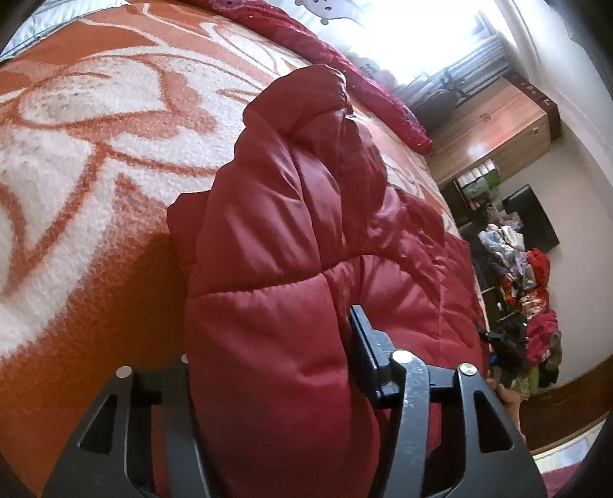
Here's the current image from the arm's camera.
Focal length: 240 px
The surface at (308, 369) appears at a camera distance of 7.4 cm.
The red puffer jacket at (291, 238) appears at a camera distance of 9.3 cm.
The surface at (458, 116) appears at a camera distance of 178.0 cm.
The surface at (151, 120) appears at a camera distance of 18.7 cm.
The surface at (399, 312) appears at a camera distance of 14.3 cm.
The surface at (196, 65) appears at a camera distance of 27.9 cm.
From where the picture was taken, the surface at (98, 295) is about 10.1 cm away.
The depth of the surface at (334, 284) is 10.8 cm.
